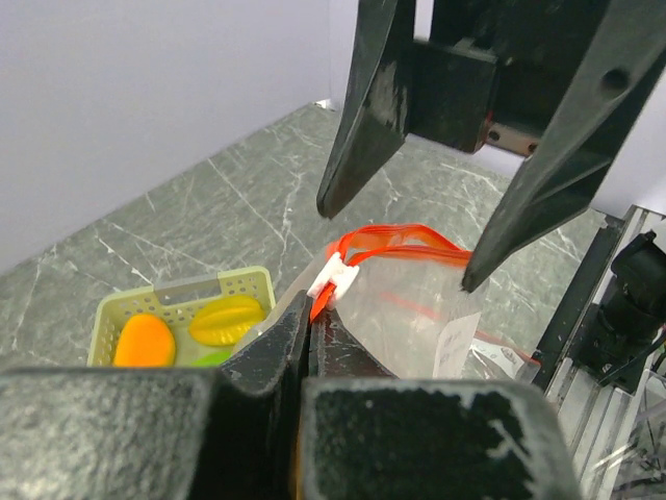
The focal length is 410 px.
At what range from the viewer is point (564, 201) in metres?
0.17

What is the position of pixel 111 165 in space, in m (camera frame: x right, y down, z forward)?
(-0.380, -0.151, 0.699)

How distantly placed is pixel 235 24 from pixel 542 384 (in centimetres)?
77.8

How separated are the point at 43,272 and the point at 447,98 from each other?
0.68 metres

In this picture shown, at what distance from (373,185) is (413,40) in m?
0.61

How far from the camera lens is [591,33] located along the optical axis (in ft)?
0.48

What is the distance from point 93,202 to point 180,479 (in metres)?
0.79

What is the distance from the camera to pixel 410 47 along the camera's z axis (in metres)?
0.17

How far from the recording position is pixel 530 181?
0.14 m

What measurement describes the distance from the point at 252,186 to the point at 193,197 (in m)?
0.11

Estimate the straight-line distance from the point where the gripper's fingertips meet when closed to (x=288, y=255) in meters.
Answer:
0.51

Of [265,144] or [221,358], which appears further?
[265,144]

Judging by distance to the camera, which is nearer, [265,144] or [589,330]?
[589,330]

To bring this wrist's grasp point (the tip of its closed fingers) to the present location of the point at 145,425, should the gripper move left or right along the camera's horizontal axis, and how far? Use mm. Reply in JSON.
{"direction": "left", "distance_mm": 16}

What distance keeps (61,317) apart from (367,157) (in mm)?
577

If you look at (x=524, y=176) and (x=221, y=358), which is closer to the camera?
(x=524, y=176)

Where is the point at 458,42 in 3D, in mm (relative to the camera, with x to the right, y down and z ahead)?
(55, -92, 177)

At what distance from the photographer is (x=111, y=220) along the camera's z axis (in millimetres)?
720

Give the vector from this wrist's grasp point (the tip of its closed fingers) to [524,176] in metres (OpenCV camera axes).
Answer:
(0.065, -0.045, -0.011)

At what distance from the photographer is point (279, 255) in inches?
25.78

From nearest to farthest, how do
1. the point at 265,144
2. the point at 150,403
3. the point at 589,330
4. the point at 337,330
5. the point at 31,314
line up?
the point at 150,403, the point at 337,330, the point at 589,330, the point at 31,314, the point at 265,144

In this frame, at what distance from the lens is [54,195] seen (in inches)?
25.47

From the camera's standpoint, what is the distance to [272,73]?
88.1 centimetres

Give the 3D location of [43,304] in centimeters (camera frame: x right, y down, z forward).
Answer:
(-42.4, 7.6, 59.1)

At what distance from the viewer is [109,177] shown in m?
0.71

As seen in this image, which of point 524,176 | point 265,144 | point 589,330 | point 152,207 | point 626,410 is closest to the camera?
point 524,176

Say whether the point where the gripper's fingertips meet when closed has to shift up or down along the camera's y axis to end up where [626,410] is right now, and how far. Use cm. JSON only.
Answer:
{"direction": "down", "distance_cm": 16.6}
